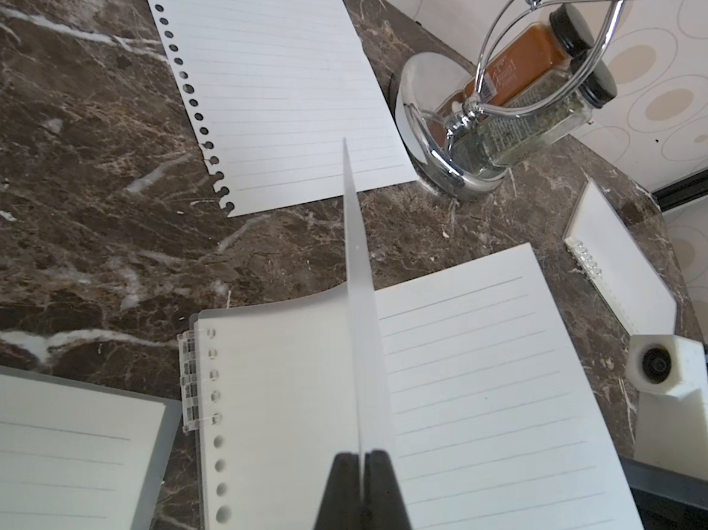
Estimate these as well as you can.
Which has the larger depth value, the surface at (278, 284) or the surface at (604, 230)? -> surface at (604, 230)
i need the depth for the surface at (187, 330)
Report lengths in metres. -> 0.206
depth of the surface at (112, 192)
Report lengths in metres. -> 0.206
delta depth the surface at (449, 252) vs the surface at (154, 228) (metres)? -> 0.128
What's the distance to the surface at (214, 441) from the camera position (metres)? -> 0.193
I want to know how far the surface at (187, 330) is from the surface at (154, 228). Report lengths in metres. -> 0.053
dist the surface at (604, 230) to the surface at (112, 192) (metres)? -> 0.541
